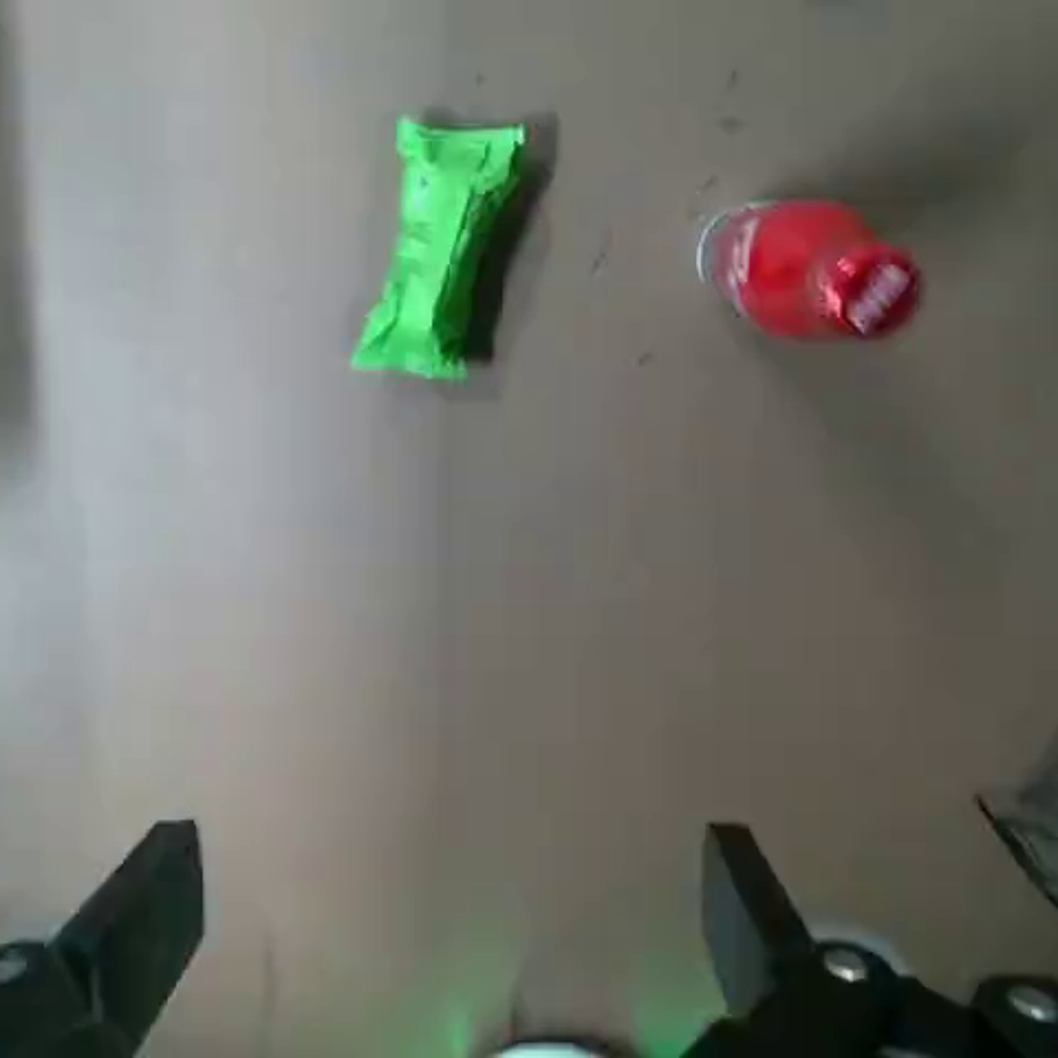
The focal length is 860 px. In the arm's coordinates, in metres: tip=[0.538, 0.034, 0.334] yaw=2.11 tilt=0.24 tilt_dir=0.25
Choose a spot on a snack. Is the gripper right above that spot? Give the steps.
Snack: at (435, 245)
Going straight down, the gripper lands at: (532, 428)
Error right in the image ≈ -0.043 m
Error up in the image ≈ 0.096 m
Image right, in the arm's axes = (cos(yaw), sin(yaw)) = (cos(2.11), sin(2.11)) = (-0.513, 0.858)
Image up, in the arm's axes = (-sin(yaw), cos(yaw)) = (-0.858, -0.513)
Move = error right × image right + error up × image up = -0.043 × (-0.513, 0.858) + 0.096 × (-0.858, -0.513) = (-0.060, -0.086) m
New position = tip + move = (0.538, 0.034) + (-0.060, -0.086) = (0.478, -0.052) m
Length of the move = √((-0.060)² + (-0.086)²) = 0.105 m
Lined up (within 0.02 m)? 0.105 ≥ 0.02, so no
